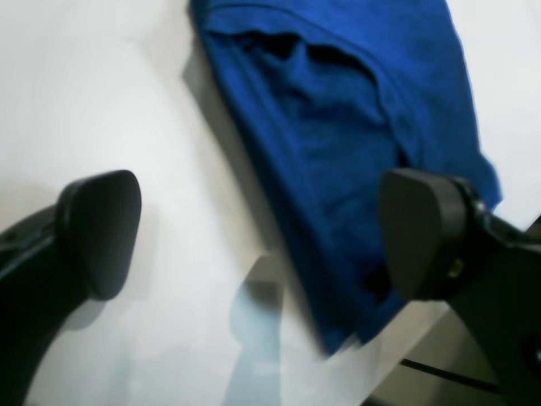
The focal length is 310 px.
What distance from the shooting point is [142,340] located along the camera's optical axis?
0.449ft

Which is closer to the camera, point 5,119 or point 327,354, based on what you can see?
point 5,119

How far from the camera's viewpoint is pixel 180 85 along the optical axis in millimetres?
164

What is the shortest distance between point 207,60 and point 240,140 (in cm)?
4.9

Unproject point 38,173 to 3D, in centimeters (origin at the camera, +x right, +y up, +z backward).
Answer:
(-9.7, 1.2, -12.5)

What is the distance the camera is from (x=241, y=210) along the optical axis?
0.562 ft

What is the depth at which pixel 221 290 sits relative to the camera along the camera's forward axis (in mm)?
159

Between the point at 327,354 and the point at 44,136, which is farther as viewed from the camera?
the point at 327,354

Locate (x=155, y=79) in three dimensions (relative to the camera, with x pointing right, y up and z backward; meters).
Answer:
(-0.059, 0.063, -0.157)

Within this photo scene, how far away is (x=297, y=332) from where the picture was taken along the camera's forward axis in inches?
6.90

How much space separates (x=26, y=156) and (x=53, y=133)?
1.4 cm

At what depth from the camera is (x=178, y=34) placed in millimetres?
168

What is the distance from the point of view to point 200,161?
0.539 feet

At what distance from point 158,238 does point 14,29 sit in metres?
0.109

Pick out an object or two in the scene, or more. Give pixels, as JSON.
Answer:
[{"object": "t-shirt", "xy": [350, 113]}]

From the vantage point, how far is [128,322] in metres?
0.135

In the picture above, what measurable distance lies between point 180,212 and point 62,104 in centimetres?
7.0
